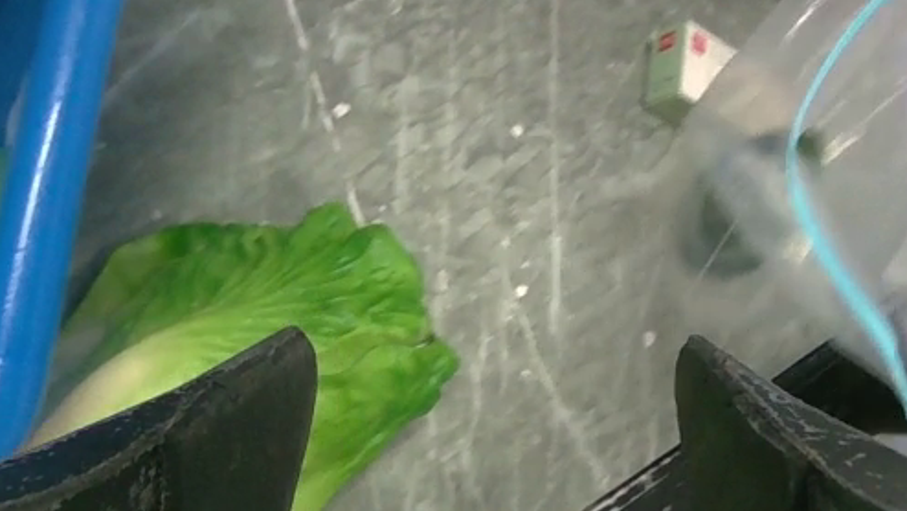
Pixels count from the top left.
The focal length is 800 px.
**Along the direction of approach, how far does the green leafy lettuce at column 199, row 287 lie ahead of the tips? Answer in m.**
0.095 metres along the approach axis.

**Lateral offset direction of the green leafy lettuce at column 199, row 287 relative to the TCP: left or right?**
Left, no doubt.

